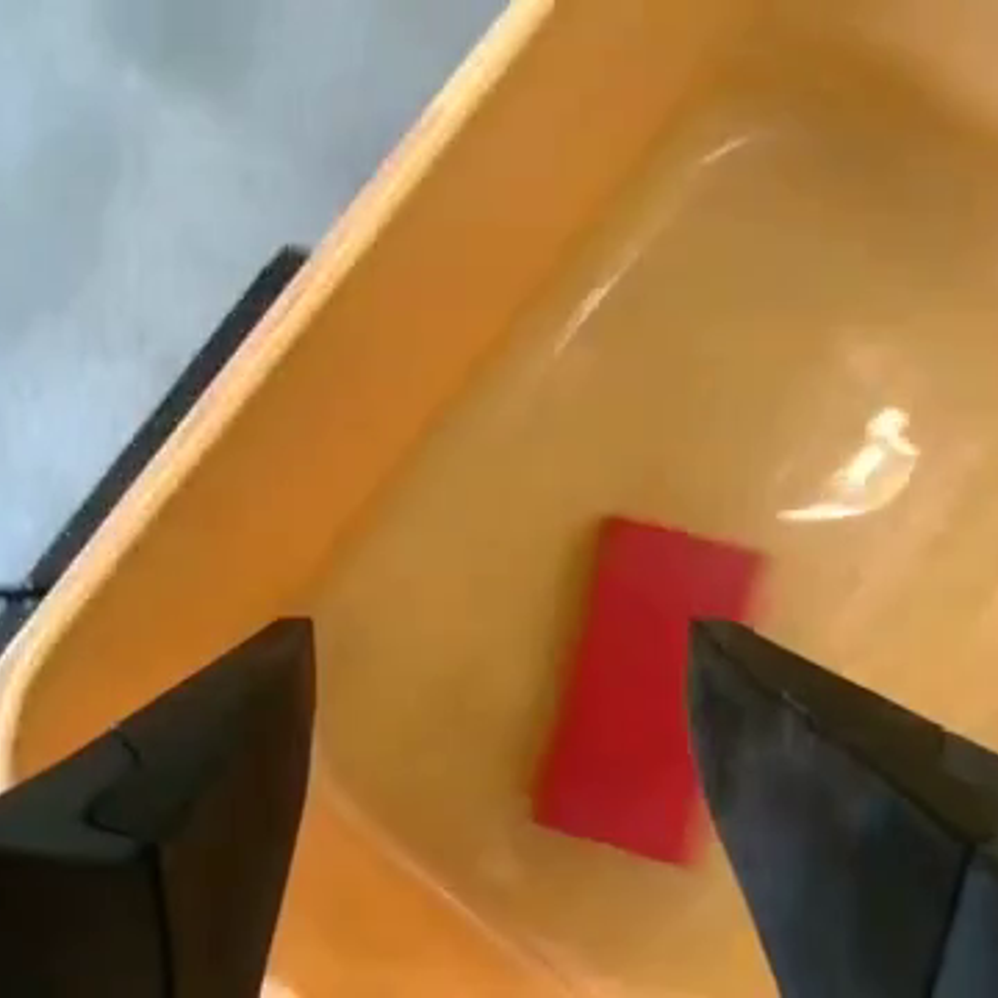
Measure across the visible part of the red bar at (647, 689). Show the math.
Physical span ≈ 6.0 cm
Edges: (609, 842), (686, 533)
Span in the image = √((686 − 609)² + (842 − 533)²) = 318 px
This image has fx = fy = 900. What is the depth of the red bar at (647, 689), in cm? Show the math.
Depth = focal length × physical span ÷ span in the image = 900 × 6.0 ÷ 318 = 17.0 cm
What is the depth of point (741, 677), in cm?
9.0
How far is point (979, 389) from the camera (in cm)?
16.8
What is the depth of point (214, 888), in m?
0.070
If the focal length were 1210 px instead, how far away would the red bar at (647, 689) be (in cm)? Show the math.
Depth = focal length × physical span ÷ span in the image = 1210 × 6.0 ÷ 318 = 22.8 cm
